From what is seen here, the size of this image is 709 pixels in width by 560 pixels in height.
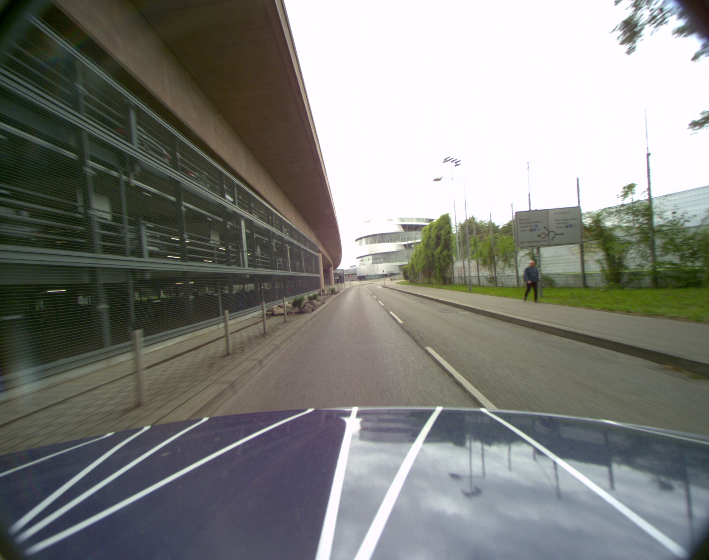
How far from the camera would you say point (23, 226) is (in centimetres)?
380

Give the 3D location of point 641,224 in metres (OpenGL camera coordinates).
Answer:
(13.06, 2.66, -11.40)

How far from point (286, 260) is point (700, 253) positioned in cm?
1991

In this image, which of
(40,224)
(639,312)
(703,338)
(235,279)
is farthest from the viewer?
(235,279)

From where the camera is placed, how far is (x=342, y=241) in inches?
2230

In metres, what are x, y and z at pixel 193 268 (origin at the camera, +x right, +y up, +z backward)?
(-4.88, 0.42, -7.46)

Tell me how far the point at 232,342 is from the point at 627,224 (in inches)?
692

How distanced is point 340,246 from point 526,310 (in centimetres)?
5865

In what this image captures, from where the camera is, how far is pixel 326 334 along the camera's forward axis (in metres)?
8.01

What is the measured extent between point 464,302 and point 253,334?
33.5ft

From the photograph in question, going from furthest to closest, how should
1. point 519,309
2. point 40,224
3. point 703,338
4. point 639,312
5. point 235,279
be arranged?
point 235,279 > point 519,309 > point 639,312 > point 703,338 > point 40,224

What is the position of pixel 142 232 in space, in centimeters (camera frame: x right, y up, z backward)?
(-504, 119, -587)

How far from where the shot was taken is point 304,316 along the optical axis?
11.0m

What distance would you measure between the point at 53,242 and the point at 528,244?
1538 centimetres

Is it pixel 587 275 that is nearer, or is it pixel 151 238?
pixel 151 238

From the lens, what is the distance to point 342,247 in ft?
221

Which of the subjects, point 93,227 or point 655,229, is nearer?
point 93,227

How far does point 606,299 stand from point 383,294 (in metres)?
17.0

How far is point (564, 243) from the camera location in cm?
1180

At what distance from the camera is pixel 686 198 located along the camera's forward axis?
10129mm

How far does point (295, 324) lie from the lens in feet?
29.8

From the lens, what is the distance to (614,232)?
12.2 m

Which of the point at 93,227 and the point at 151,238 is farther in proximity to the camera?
the point at 151,238
